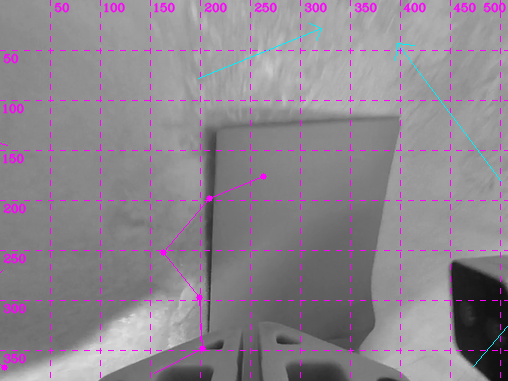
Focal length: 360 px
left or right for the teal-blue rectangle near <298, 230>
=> right
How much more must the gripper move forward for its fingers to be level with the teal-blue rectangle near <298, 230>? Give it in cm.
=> around 4.5cm
